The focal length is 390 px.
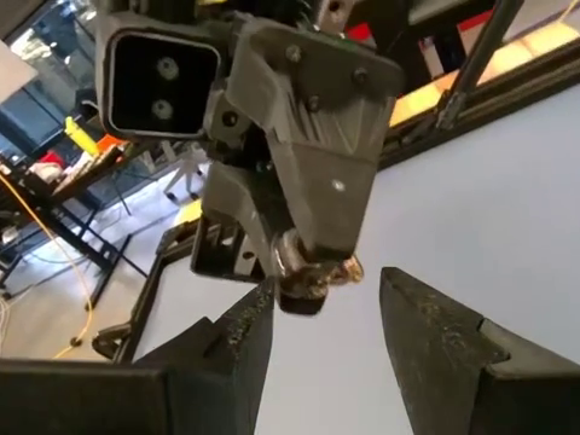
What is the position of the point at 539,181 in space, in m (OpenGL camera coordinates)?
(0.250, 0.036, -0.393)

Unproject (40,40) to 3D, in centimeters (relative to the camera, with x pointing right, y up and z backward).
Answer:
(-209.0, 148.2, -322.3)

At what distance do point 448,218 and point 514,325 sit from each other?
0.142 metres

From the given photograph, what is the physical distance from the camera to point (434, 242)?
0.412 meters

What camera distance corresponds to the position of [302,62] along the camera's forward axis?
0.433ft

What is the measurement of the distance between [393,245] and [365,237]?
0.042m

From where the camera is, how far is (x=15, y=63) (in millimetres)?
3086

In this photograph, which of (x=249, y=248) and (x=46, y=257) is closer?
(x=249, y=248)

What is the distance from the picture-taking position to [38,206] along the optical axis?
86.45 inches

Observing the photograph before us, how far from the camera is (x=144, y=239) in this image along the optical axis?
3.279m

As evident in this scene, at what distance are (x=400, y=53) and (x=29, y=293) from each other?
14.501 ft

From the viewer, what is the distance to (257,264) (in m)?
0.211

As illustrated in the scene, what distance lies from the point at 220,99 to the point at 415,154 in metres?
0.418

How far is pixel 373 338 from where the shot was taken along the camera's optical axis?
1.213 ft

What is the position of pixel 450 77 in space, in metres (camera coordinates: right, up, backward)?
(0.247, 0.215, -0.607)

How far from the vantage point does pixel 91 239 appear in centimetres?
322.1

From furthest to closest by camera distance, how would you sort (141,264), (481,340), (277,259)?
(141,264), (277,259), (481,340)

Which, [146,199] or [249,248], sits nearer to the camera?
[249,248]

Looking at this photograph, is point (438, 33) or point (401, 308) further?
point (438, 33)

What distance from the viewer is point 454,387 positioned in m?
0.068

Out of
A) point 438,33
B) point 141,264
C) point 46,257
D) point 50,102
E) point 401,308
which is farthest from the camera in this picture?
point 46,257

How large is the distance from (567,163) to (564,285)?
0.145 metres

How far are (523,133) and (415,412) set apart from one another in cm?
46.1
